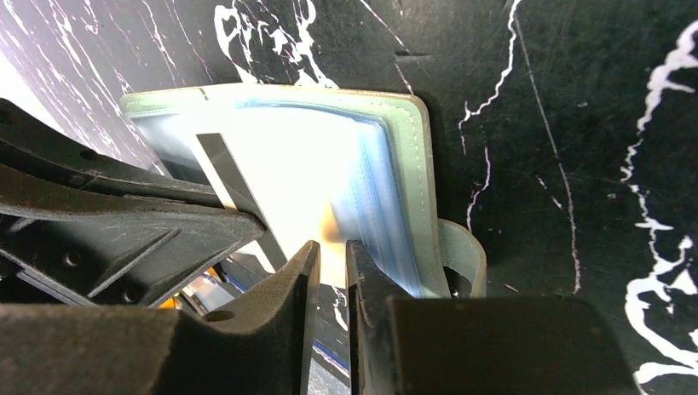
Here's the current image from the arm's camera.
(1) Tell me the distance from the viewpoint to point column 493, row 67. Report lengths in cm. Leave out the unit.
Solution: 7.6
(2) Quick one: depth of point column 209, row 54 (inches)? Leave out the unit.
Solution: 5.8
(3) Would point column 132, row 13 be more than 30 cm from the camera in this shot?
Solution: No
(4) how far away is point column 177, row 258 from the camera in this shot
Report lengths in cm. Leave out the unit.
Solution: 17.0
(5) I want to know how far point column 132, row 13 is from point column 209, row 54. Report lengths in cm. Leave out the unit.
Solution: 5.5
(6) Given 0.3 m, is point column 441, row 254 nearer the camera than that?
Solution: Yes
